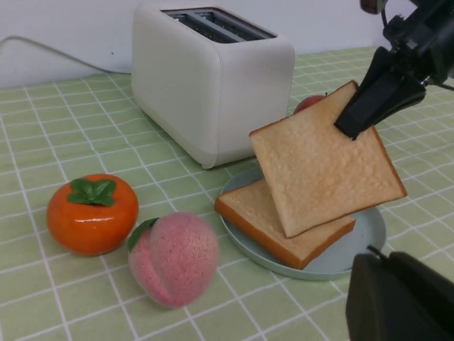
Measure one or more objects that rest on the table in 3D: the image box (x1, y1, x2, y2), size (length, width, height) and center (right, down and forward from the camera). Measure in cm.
pink peach: [129, 212, 219, 308], [7.3, 5.4, 7.3], [-4.4, 8.5, 36.2] cm

